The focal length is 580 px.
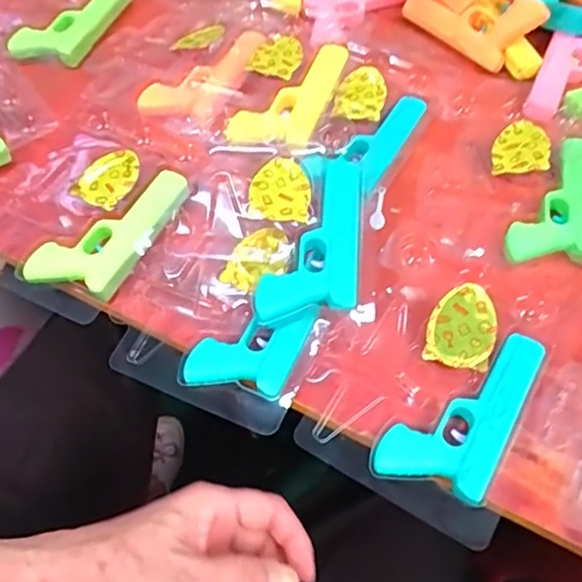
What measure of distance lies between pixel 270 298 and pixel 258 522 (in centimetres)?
13.1

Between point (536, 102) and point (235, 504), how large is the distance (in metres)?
0.382

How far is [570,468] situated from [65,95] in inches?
18.10

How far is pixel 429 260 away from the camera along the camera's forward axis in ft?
1.310

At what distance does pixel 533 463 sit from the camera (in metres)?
0.332

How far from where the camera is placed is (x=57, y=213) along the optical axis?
0.423 metres

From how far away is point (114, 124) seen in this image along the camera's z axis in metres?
0.459

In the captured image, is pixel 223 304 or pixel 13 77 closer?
pixel 223 304

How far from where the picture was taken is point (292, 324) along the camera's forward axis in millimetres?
356

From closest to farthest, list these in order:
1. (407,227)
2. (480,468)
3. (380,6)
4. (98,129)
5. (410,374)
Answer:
(480,468), (410,374), (407,227), (98,129), (380,6)

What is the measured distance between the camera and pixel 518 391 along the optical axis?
33.9 centimetres

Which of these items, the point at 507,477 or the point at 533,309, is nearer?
the point at 507,477

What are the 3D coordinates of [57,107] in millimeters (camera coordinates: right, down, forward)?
(-188, -148, 467)

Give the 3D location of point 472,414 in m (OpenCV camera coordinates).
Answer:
(0.105, 0.071, 0.334)

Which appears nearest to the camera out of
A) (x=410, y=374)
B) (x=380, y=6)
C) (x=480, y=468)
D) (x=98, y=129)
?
(x=480, y=468)

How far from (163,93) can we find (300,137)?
5.25 inches

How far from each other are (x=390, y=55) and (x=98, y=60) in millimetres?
247

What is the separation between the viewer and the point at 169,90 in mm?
467

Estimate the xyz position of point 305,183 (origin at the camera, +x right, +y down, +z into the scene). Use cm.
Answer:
(1.0, -7.1, 38.2)

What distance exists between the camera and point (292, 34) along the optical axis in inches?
18.57

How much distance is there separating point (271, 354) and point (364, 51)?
0.292 metres

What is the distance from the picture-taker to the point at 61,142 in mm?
443

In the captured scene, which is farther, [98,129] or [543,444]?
[98,129]
